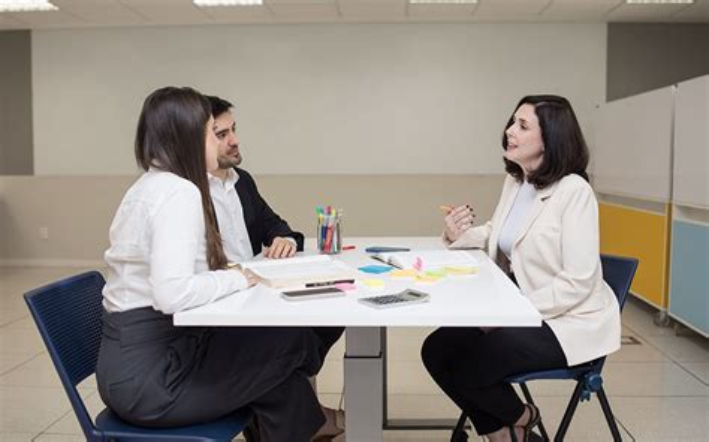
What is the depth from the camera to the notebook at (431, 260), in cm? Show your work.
Edges: (381, 261), (475, 257)
Actual span across the view ≈ 30.5 cm
Apparent span = √((475 - 381)² + (261 - 257)²) = 94 px
Focal length ≈ 710 px
Distance from the camera = focal length · actual span / apparent span = 710 · 30.5 / 94 = 230.4 cm
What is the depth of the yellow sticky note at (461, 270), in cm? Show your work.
Edges: (445, 270), (477, 270)
Actual span across the view ≈ 9.7 cm
Apparent span = 477 - 445 = 32 px
Distance from the camera = focal length · actual span / apparent span = 710 · 9.7 / 32 = 215.2 cm
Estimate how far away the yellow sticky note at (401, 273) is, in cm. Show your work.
Edges: (389, 273), (416, 274)
Actual span across the view ≈ 7.8 cm
Apparent span = √((416 - 389)² + (274 - 273)²) = 27 px
Distance from the camera = focal length · actual span / apparent span = 710 · 7.8 / 27 = 205.1 cm
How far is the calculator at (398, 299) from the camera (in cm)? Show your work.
Edges: (364, 304), (427, 293)
Actual span across the view ≈ 15.1 cm
Apparent span = √((427 - 364)² + (304 - 293)²) = 64 px
Distance from the camera = focal length · actual span / apparent span = 710 · 15.1 / 64 = 167.5 cm
